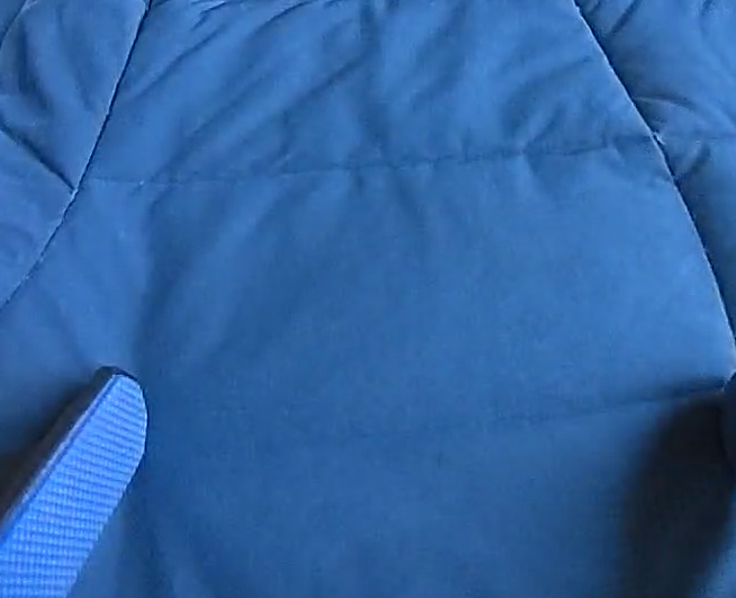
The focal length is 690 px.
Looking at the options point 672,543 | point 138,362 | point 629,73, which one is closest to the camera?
point 672,543

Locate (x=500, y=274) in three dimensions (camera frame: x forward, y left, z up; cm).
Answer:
(12.4, -2.4, 0.4)

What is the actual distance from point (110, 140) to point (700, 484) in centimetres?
13.5

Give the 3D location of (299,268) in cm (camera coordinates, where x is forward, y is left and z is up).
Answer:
(12.7, 1.3, 0.5)

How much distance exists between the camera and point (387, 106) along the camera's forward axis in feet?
0.465

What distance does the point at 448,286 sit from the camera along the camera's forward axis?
0.406ft

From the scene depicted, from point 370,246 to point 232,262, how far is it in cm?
2.6

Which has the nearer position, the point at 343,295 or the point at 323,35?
the point at 343,295

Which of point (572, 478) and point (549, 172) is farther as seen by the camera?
point (549, 172)

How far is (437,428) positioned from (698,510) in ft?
0.151

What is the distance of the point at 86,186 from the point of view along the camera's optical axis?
13.8 cm

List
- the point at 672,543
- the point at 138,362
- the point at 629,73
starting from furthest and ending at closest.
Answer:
the point at 629,73 → the point at 138,362 → the point at 672,543

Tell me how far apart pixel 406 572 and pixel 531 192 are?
0.243 ft

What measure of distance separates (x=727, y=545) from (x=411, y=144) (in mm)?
97

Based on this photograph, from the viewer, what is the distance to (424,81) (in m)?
0.144

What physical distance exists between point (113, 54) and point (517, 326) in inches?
4.40

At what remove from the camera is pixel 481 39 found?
14.9cm

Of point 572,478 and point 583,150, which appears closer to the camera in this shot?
point 572,478

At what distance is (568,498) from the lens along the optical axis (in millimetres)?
106

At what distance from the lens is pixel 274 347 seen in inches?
4.77

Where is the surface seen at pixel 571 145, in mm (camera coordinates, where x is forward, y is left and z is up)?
(135, -41, 31)

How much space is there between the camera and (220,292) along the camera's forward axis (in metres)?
0.126

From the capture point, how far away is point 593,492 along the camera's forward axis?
10.6cm
